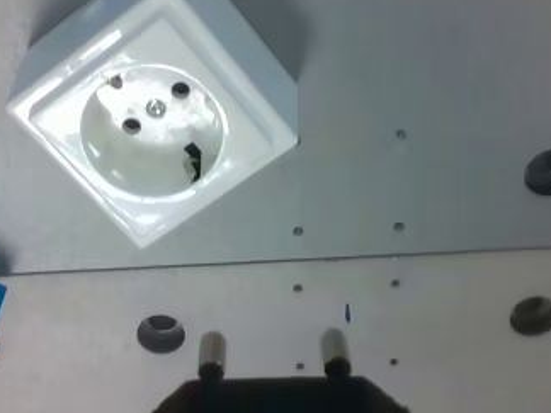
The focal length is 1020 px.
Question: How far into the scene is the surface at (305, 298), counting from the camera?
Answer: About 385 mm.

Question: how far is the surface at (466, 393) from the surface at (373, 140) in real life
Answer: About 118 mm.

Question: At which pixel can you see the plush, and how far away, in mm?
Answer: I'd need a view that shows the plush, and this one doesn't.

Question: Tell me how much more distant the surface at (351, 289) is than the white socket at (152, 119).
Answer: About 73 mm.

